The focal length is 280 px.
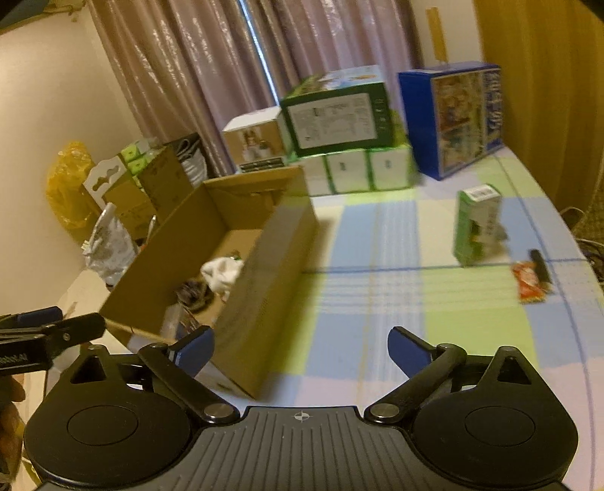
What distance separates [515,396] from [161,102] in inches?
81.59

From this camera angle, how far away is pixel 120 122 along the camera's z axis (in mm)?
1530

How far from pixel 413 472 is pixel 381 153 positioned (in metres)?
0.540

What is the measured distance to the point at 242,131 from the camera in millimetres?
564

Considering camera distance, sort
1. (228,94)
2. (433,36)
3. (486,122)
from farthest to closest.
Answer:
(228,94) > (433,36) > (486,122)

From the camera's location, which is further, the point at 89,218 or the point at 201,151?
the point at 201,151

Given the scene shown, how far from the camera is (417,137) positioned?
20.33 inches

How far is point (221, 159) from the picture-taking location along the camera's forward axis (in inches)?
66.10

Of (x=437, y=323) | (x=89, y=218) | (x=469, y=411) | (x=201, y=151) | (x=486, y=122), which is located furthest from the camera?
(x=201, y=151)

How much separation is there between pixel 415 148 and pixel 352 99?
19.1 cm

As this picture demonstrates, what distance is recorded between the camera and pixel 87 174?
3.776ft

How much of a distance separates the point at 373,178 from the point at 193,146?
51.02 inches

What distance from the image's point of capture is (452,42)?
2.000 ft

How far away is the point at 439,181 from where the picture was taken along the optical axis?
0.532 metres

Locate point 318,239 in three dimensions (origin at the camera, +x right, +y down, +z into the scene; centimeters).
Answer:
(3.2, -4.0, 50.8)

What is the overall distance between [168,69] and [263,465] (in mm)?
1915

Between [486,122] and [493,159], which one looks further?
[493,159]

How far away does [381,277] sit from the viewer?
1.340 ft

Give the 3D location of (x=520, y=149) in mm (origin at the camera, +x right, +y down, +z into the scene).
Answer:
(634, -324, 586)

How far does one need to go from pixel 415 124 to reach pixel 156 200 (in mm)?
1117

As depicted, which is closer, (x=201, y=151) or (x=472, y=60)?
(x=472, y=60)

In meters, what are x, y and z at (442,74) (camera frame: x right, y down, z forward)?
(0.263, -0.345, 0.391)

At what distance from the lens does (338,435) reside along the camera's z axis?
0.050 m
